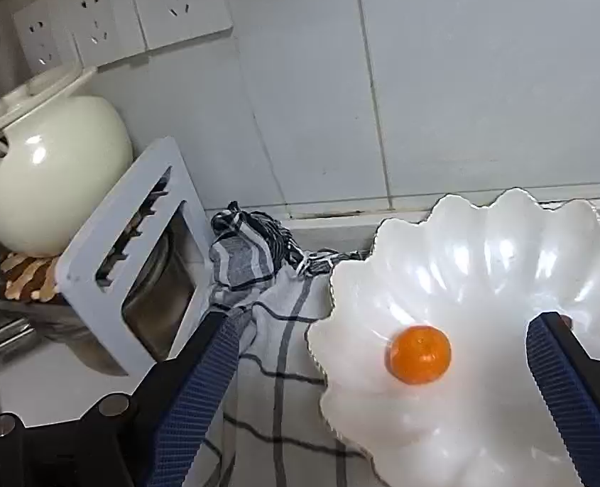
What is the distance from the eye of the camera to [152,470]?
7.1 cm

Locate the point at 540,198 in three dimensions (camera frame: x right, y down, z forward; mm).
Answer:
(229, -41, 372)

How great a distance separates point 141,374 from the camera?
0.323 metres

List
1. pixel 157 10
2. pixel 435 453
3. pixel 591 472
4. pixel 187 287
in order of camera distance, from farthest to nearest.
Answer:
pixel 187 287
pixel 157 10
pixel 435 453
pixel 591 472

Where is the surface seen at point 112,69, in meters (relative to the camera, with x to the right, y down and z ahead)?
(-0.191, -0.162, 0.377)

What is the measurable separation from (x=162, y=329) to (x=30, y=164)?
0.188 meters

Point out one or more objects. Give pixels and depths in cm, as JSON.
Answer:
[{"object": "white rack", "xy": [132, 258], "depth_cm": 32.4}, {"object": "small orange fruit", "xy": [420, 356], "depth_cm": 29.5}, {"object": "white scalloped plate", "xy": [494, 272], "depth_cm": 35.7}, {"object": "cream ceramic pot", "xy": [47, 173], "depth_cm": 28.9}]

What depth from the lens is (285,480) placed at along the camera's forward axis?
0.286m

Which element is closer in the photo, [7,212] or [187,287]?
[7,212]

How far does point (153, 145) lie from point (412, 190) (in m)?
0.242

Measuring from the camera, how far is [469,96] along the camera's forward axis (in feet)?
1.062

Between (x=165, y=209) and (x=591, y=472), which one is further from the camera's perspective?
(x=165, y=209)

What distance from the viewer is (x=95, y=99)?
326 millimetres

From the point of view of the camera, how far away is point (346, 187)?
0.414 metres

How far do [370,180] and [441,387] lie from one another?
0.200 metres

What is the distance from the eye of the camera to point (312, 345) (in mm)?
290

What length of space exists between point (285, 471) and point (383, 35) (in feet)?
1.110

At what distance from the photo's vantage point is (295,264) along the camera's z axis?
43.4 cm
